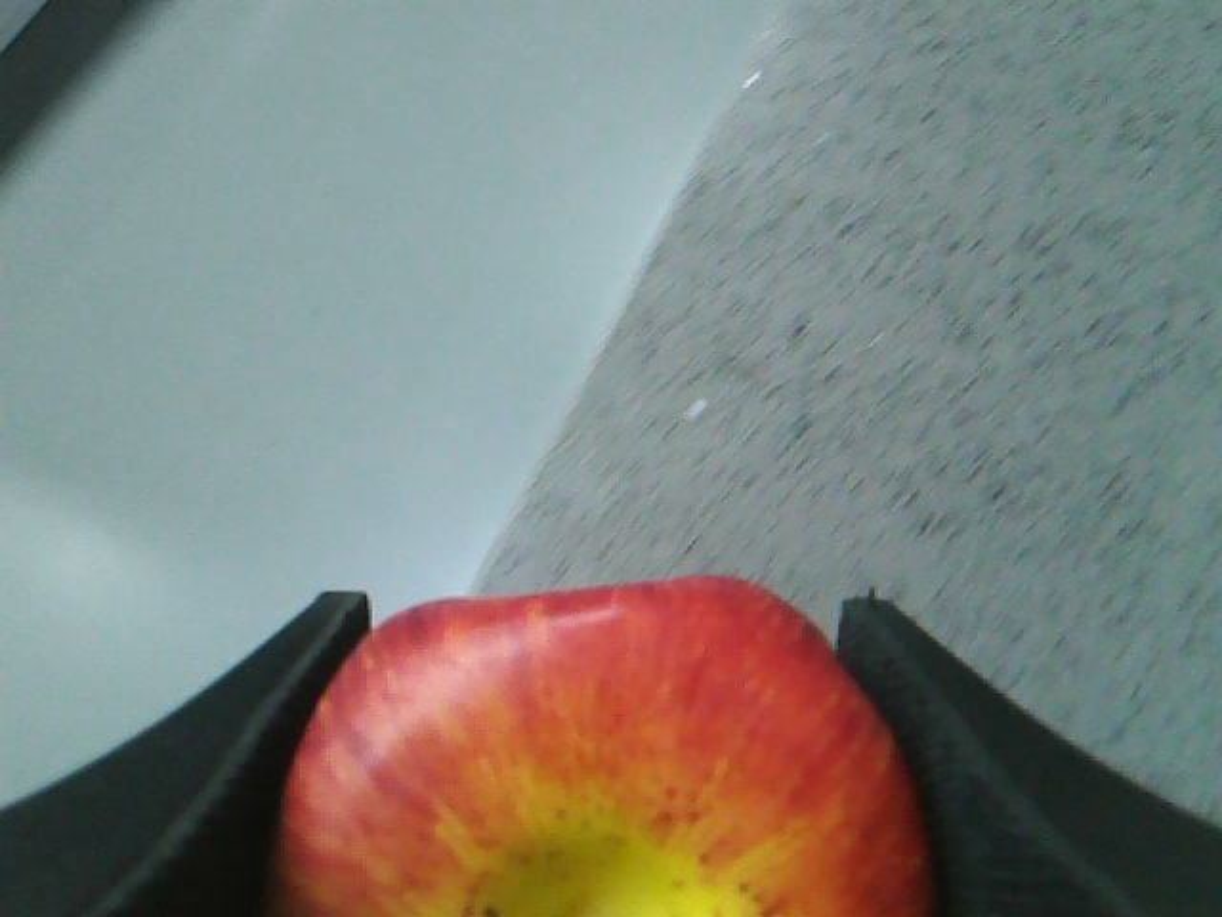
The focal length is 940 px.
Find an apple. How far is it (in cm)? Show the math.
Position in the image: (642, 749)
Edge pixels: (300, 746), (896, 746)
Apparent size = 896 − 300 = 596 px
Actual size ≈ 5.6 cm
Distance from the camera = focal length × actual size / apparent size = 940 × 5.6 / 596 = 8.8 cm
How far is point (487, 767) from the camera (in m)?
0.08
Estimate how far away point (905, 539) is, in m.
0.25
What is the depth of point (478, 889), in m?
0.08
